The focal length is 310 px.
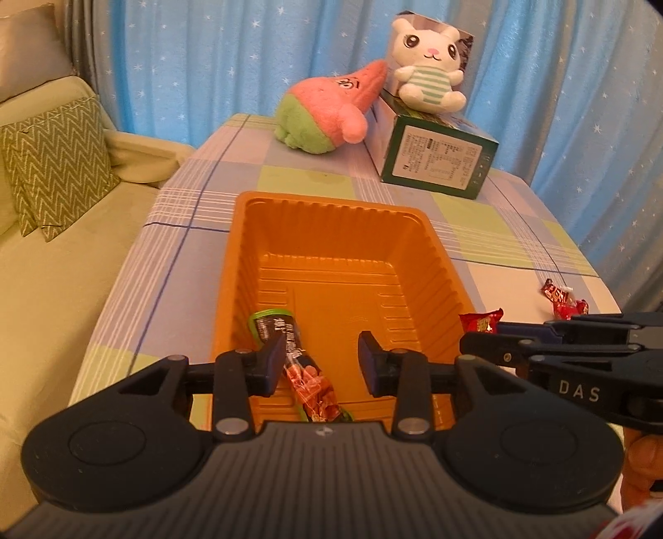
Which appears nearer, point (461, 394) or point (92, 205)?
point (461, 394)

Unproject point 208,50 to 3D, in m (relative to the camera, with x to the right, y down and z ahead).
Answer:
(-0.364, -0.670, 0.763)

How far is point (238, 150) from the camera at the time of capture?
512 millimetres

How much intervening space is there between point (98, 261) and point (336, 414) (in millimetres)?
796

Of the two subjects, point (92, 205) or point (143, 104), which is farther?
point (143, 104)

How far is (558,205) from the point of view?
782 mm

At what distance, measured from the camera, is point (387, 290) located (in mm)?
337

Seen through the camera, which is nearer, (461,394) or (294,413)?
(461,394)

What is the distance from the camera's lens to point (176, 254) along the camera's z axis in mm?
318

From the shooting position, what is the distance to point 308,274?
0.333 m

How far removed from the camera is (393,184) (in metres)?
0.515

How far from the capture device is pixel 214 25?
69.7 centimetres

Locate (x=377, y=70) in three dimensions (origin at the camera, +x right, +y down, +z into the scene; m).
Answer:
(0.102, -0.367, 0.506)

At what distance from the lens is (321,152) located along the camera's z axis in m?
0.534

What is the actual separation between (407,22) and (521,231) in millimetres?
443

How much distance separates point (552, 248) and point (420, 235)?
1.225ft

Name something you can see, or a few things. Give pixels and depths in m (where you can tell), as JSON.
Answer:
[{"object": "white plush", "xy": [429, 77], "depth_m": 0.419}, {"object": "zigzag cushion", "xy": [54, 162]}, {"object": "red wrapped candy", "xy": [481, 321], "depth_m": 0.182}, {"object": "long snack packet", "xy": [296, 357], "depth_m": 0.227}, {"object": "orange tray", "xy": [332, 204], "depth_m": 0.323}, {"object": "green box", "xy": [435, 166], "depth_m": 0.492}]

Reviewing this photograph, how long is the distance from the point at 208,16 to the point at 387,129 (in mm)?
734
